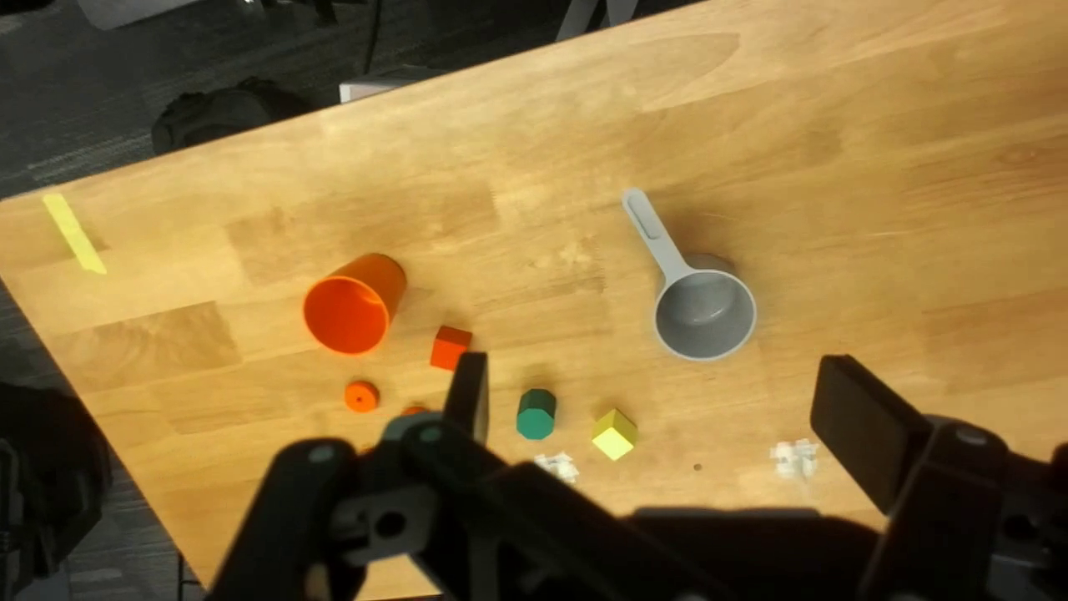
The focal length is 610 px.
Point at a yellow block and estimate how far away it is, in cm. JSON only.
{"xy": [613, 428], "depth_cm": 61.5}
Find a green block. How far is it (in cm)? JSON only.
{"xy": [536, 418], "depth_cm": 60.6}
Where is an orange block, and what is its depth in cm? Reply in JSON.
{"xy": [454, 339], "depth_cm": 60.0}
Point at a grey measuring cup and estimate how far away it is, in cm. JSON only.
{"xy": [706, 305], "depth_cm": 57.4}
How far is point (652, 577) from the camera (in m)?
0.072
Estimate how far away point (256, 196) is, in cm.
58.3
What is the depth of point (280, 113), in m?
1.195
